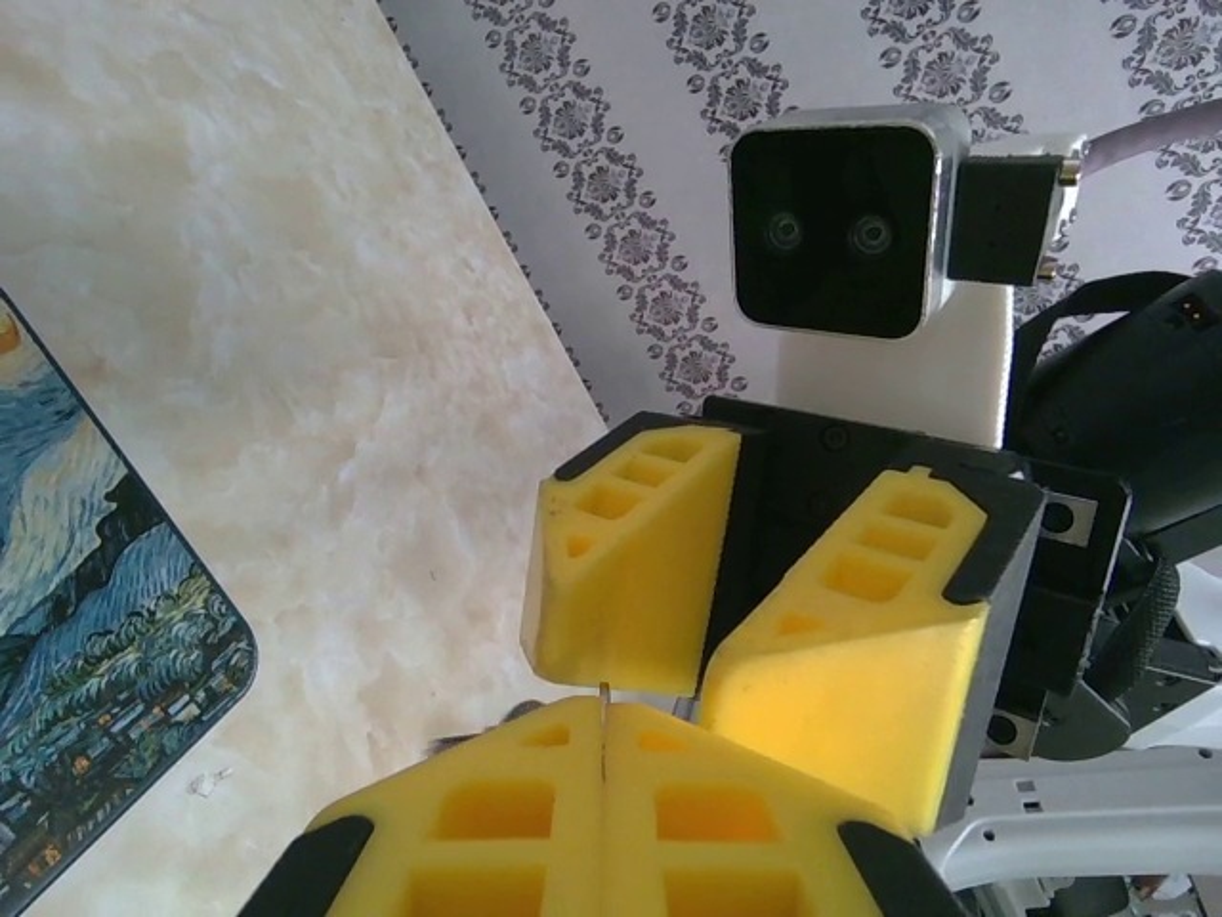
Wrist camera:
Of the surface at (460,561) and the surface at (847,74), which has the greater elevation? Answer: surface at (847,74)
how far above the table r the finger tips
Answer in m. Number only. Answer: 0.207
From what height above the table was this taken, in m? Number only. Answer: 0.258
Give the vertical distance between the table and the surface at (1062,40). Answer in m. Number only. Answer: 0.410
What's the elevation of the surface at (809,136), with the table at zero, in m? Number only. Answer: 0.253
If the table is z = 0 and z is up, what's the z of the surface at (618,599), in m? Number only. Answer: 0.200
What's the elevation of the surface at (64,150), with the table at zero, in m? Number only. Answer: 0.000
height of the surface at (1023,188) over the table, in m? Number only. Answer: 0.282
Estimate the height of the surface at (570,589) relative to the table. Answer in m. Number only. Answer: 0.200
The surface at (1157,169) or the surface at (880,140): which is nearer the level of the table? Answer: surface at (880,140)
